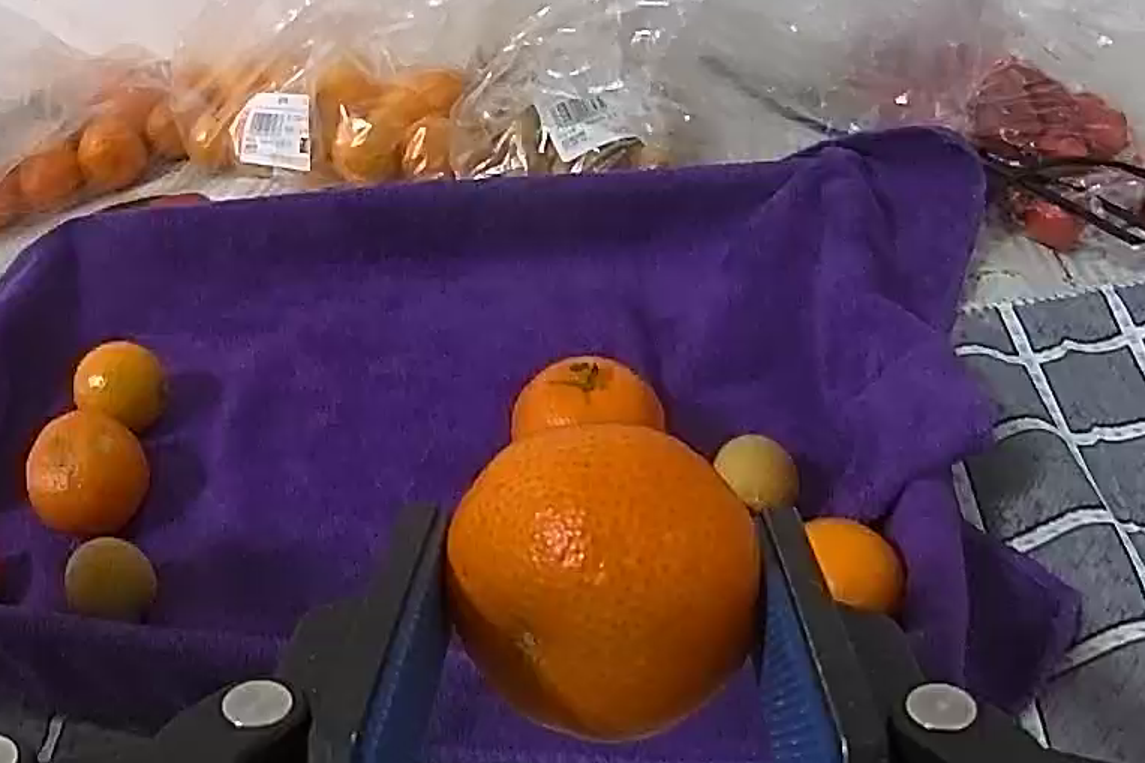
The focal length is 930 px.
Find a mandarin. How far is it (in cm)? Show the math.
Location: (585, 394)
Edge pixels: (515, 402), (654, 392)
Size in pixels = √((654 − 515)² + (402 − 392)²) = 139 px
Physical size ≈ 3.8 cm
Distance from the camera = focal length × physical size ÷ size in pixels = 930 × 3.8 ÷ 139 = 25.4 cm
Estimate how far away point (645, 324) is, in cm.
32.0
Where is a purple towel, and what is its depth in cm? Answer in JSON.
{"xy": [435, 284], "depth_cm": 35.3}
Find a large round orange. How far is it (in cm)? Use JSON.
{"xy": [604, 583], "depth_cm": 9.7}
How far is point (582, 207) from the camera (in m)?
0.346
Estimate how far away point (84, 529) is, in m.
0.249
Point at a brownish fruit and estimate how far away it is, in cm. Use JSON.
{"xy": [108, 577], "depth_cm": 22.4}
